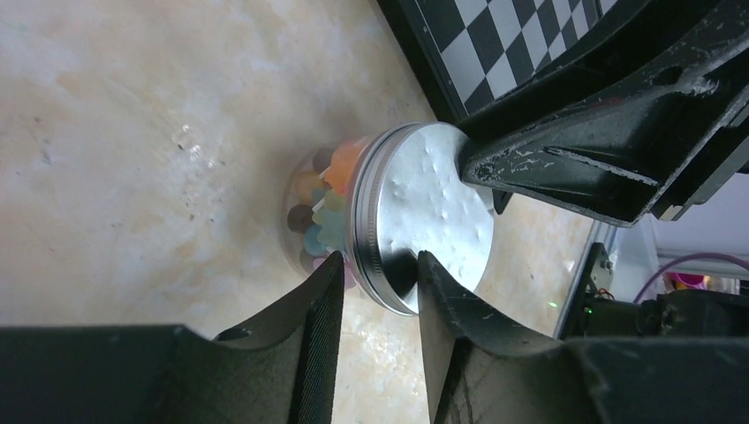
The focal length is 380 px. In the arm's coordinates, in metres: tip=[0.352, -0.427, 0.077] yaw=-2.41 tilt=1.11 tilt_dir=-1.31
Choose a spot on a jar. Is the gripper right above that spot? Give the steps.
Jar: pixel (381, 203)
Spot straight below the gripper: (380, 261)
Offset right in the picture: about -0.008 m
Offset up in the picture: about 0.022 m
Picture right, in the arm's axes = (cos(yaw), sin(yaw)) = (cos(-2.41), sin(-2.41)) = (-0.744, -0.668)
Picture up, in the arm's axes = (-sin(yaw), cos(yaw)) = (0.668, -0.744)
Move = offset right * picture right + offset up * picture up = -0.008 * (-0.744, -0.668) + 0.022 * (0.668, -0.744) = (0.021, -0.011) m
New position = tip + move = (0.352, -0.427) + (0.021, -0.011) = (0.373, -0.438) m
Length of the move = sqrt(0.021^2 + (-0.011)^2) = 0.024 m
Lined up (within 0.02 m)? 0.024 >= 0.02, so no
